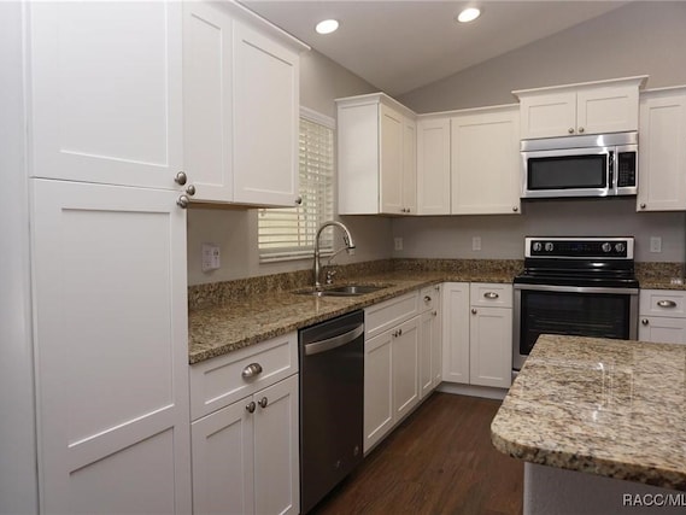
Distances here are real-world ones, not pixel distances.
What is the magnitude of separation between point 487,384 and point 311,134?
2233mm

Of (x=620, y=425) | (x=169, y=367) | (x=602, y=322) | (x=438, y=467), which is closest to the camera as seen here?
(x=620, y=425)

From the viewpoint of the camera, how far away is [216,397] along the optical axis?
5.16 feet

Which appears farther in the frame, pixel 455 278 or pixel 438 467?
pixel 455 278

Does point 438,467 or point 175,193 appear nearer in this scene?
point 175,193

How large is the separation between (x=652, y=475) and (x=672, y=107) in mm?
3490

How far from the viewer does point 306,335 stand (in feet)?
6.59

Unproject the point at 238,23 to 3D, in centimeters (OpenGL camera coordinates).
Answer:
(-42, 92, -197)

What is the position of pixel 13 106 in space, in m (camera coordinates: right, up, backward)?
(-0.72, 0.33, -1.08)

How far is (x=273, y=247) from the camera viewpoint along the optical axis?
2908 millimetres

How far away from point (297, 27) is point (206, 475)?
8.08ft

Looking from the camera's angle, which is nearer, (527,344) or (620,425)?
(620,425)

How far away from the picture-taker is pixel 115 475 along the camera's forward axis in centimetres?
125

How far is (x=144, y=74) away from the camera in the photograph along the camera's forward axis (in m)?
1.37

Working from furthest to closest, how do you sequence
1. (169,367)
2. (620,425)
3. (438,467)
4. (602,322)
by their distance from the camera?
(602,322) → (438,467) → (169,367) → (620,425)

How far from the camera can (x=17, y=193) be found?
1.08m

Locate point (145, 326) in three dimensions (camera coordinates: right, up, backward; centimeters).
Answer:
(-54, -19, -134)

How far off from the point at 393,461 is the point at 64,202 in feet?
7.35

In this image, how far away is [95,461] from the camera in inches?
47.3

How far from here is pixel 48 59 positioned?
1101 millimetres

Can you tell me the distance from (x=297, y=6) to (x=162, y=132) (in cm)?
163

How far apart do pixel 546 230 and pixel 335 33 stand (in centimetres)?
229

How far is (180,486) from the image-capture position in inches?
56.6
